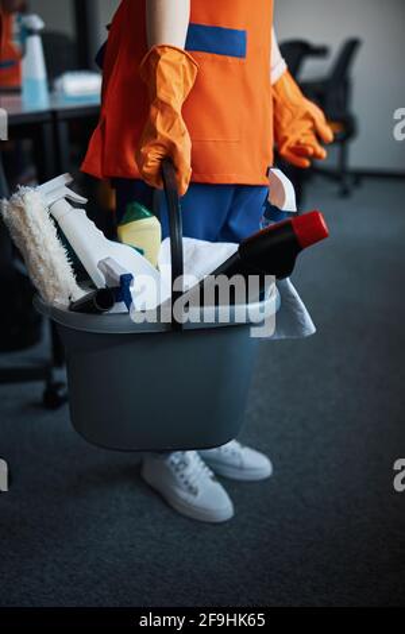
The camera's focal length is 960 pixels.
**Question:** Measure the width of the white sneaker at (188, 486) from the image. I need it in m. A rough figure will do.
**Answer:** 0.1 m

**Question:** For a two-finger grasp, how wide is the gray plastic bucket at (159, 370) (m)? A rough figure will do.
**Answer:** 0.3 m

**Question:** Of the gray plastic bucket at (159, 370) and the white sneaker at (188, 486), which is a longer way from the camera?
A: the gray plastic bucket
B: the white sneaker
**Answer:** B

